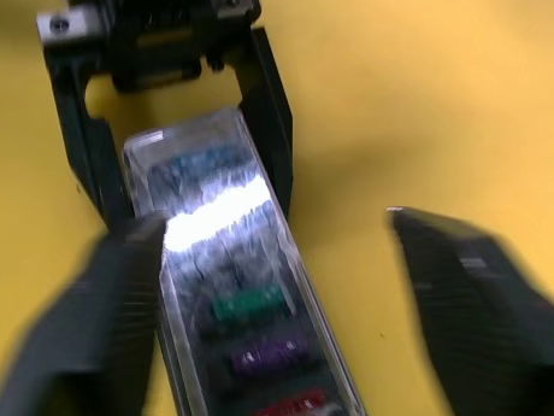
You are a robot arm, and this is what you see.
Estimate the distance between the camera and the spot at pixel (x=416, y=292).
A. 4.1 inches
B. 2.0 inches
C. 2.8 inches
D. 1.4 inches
A
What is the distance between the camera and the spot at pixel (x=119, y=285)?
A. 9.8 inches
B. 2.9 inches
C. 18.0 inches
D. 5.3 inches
B
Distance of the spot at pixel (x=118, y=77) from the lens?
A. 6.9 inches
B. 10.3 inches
A
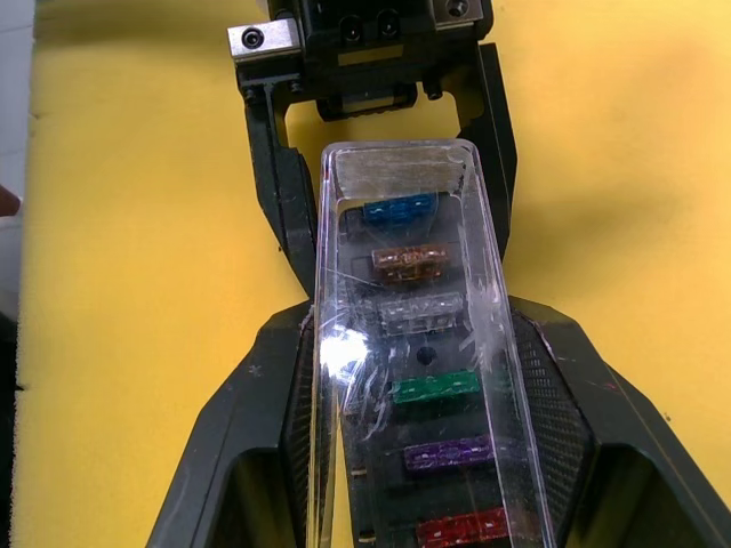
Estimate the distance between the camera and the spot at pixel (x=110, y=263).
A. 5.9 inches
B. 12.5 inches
A
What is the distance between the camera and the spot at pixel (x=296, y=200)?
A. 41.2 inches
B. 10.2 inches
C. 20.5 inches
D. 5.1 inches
D
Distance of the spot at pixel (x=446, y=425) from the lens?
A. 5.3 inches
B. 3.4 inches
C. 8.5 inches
B
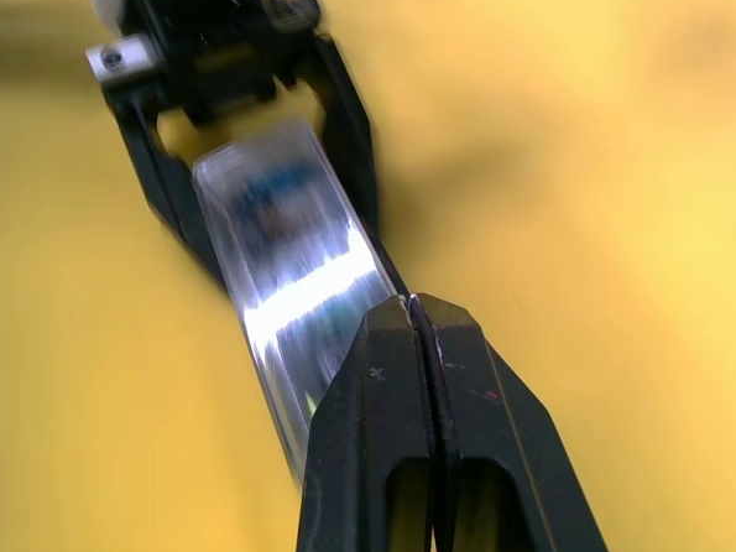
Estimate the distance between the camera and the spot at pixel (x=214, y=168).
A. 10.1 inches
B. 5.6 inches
B
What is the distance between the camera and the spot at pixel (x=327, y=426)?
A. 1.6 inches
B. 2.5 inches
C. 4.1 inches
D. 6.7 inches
B
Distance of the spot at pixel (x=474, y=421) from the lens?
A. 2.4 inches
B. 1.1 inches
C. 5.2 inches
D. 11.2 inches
A
